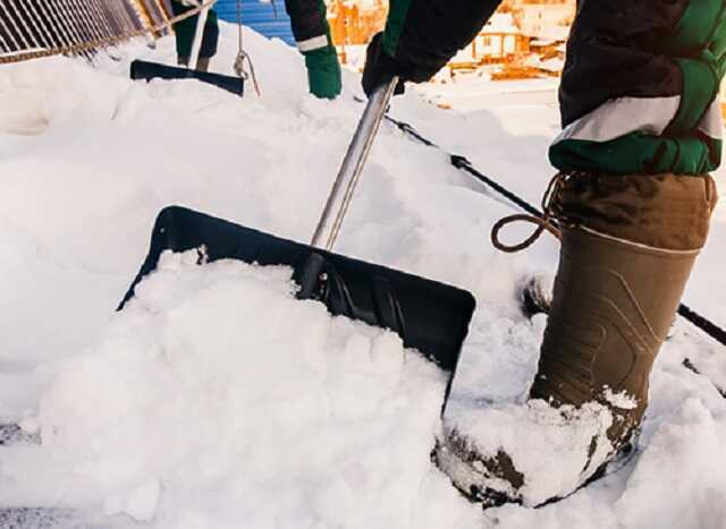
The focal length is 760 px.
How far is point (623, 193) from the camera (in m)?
0.836
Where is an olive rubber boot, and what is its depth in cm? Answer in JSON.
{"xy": [601, 314], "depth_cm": 87.5}
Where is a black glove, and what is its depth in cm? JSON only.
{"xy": [389, 68], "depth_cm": 116.4}
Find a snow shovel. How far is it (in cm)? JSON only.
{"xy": [330, 270], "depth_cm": 99.4}
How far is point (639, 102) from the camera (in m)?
0.809
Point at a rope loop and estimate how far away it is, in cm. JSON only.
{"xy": [537, 220], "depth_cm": 94.6}
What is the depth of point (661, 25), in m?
0.787
